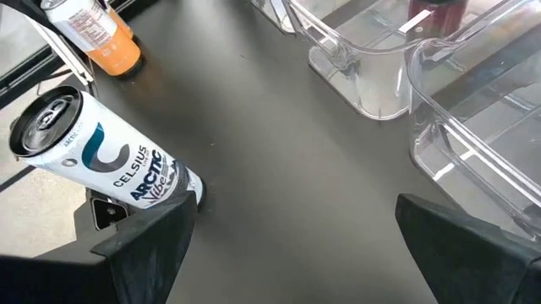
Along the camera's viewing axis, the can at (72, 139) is 17 cm out.
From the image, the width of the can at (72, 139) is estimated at 6 cm.
